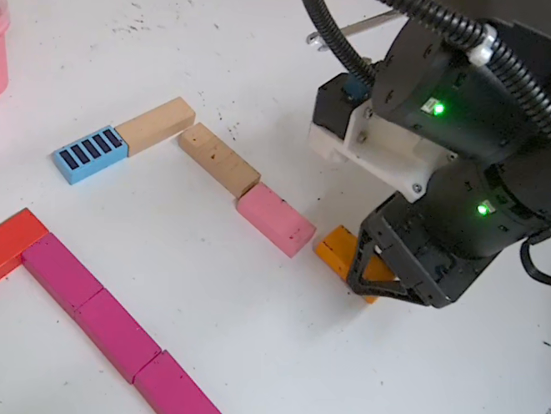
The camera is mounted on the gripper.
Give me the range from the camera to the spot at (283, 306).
From the lens, the spot at (283, 306) is about 42 cm away.
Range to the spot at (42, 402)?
The spot at (42, 402) appears at a camera distance of 33 cm.
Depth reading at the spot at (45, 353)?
The picture puts the spot at (45, 353) at a depth of 35 cm.
